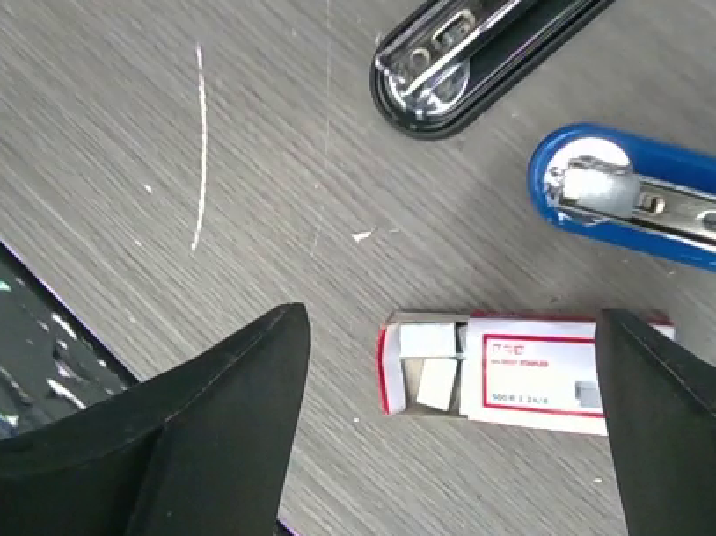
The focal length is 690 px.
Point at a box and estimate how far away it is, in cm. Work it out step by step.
Location: (482, 368)
Opposite edges: (489, 421), (494, 316)
Apparent span = √((494 - 489)² + (421 - 316)²) = 105 px
Actual span ≈ 3.7 cm
Depth = focal length × actual span / apparent span = 690 × 3.7 / 105 = 24.3 cm
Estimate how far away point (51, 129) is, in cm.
28.6
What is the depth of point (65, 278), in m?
0.293
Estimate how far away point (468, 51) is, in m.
0.215
